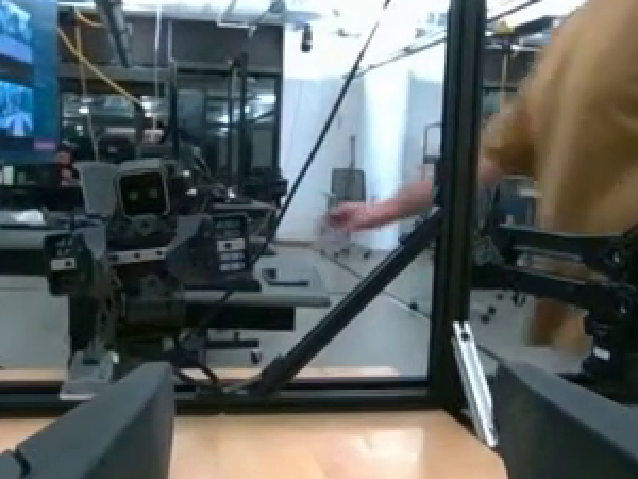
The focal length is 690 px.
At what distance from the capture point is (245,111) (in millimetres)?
5178

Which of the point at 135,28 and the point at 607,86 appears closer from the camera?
the point at 607,86

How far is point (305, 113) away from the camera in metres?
5.304

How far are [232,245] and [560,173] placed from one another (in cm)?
55.7

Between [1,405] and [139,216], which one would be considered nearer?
[139,216]

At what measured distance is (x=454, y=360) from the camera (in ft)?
2.723

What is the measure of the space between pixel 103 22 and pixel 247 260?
4887 mm

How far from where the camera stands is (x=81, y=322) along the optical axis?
2.820 ft

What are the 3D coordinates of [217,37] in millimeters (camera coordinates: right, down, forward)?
(-769, -1514, 5179)

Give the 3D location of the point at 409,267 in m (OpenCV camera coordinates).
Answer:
(0.106, 0.034, 0.837)

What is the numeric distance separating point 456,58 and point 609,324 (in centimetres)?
40.1

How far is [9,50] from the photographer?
1.414 metres

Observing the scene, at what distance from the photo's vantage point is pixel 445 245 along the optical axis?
819mm

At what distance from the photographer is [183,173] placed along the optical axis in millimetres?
628

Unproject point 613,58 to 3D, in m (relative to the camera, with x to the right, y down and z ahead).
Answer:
(0.368, -0.227, 0.902)

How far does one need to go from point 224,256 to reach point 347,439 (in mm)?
252

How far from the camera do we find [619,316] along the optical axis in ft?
2.978

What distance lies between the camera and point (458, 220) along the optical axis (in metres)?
0.815

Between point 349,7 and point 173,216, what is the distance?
5018 mm

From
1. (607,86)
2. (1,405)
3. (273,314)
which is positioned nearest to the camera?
(1,405)

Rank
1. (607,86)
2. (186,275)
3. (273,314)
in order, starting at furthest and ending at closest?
1. (273,314)
2. (607,86)
3. (186,275)

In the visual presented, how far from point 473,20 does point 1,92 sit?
39.65 inches
